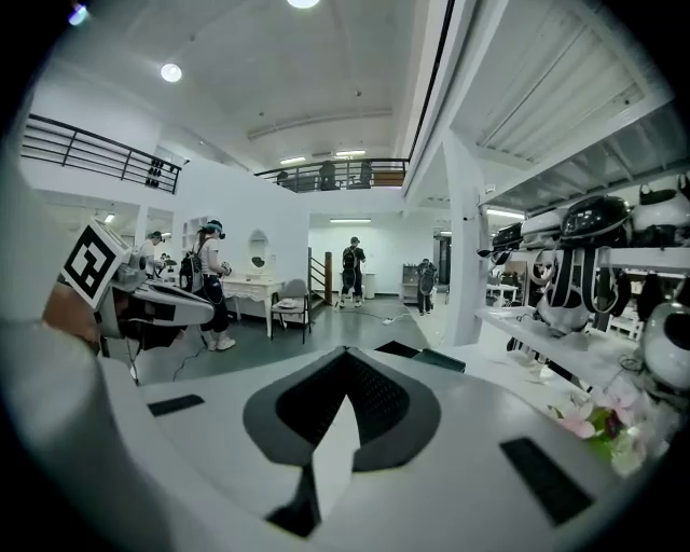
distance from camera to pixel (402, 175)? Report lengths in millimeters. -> 3675 mm
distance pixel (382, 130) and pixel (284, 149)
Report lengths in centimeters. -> 427.3 cm
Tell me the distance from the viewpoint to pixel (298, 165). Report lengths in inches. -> 163.4 in
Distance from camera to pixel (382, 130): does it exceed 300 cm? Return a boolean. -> true
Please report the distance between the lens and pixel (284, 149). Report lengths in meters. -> 6.049 m
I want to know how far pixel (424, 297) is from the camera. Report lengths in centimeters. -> 402.5 cm
